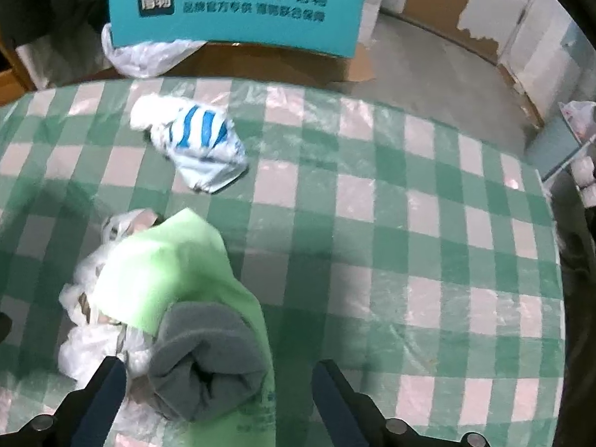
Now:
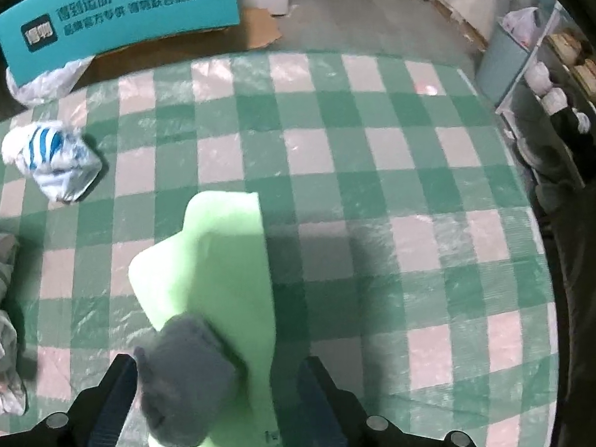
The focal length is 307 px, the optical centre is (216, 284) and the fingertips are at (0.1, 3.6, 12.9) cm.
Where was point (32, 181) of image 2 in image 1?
[159, 156]
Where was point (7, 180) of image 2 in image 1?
[118, 144]
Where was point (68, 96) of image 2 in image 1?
[203, 79]
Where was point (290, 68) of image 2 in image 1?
[419, 132]
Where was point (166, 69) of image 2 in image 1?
[316, 92]
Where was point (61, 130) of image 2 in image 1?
[225, 119]
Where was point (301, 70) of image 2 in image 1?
[427, 137]
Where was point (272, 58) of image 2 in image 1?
[408, 118]
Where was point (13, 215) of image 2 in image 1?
[123, 184]
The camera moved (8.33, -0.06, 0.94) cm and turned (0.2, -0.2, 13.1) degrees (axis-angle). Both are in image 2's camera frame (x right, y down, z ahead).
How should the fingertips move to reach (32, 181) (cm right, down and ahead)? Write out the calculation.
In image 1: (159, 156)
Lens distortion: too large to triangulate
Estimated depth ≈ 21.2 cm
Right of the camera ≈ -15.4 cm
Down from the camera ≈ -8.7 cm
From the fingertips = (right, down, depth) − fingertips = (-15.4, -8.7, 21.2) − (0.1, 3.6, 12.9) = (-15.5, -12.3, 8.3) cm
Between the fingers? no
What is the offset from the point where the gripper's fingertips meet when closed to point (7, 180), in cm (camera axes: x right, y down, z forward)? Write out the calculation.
In image 1: (118, 144)
Lens distortion: too large to triangulate
Estimated depth ≈ 21.6 cm
Right of the camera ≈ -18.7 cm
Down from the camera ≈ -9.4 cm
From the fingertips = (right, down, depth) − fingertips = (-18.7, -9.4, 21.6) − (0.1, 3.6, 12.9) = (-18.8, -13.0, 8.7) cm
Between the fingers? no
